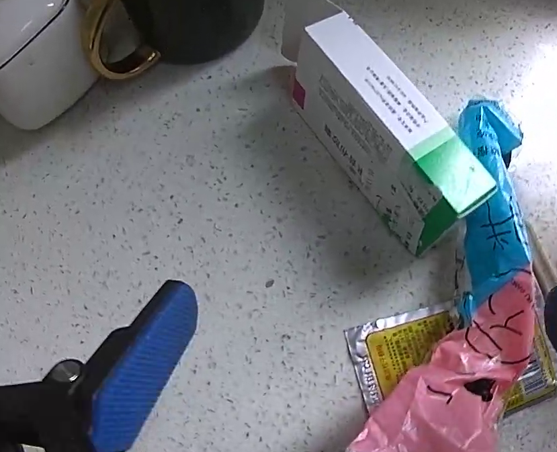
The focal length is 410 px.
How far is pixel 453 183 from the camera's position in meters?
0.14

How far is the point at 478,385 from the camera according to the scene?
131mm

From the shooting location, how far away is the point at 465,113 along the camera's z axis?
183 mm

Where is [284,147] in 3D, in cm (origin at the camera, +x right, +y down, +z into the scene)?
(0.3, -4.1, 21.3)

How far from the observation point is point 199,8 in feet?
0.61

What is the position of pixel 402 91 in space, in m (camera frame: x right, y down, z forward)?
(0.049, -0.054, 0.153)

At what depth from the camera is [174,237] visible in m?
0.20

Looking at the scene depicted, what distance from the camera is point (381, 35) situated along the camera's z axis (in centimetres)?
22.8

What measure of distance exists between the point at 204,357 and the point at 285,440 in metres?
0.05

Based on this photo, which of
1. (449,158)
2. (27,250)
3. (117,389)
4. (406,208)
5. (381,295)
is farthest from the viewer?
(27,250)

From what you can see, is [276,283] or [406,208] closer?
[406,208]

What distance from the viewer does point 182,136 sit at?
0.722ft

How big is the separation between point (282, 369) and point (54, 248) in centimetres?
14.1

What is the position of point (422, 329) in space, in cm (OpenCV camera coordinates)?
(6.4, 5.0, 17.8)

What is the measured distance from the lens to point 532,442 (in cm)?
15.6

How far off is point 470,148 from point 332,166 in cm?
7.1

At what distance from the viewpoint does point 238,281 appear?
196 mm

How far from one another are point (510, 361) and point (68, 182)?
241 millimetres

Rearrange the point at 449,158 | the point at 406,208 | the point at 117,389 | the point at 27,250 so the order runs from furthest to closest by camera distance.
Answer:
the point at 27,250, the point at 406,208, the point at 449,158, the point at 117,389

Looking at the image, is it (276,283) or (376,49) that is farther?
(276,283)

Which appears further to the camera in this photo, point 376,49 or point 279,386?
point 279,386

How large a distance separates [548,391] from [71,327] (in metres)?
0.25

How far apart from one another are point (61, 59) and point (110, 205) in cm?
8.5
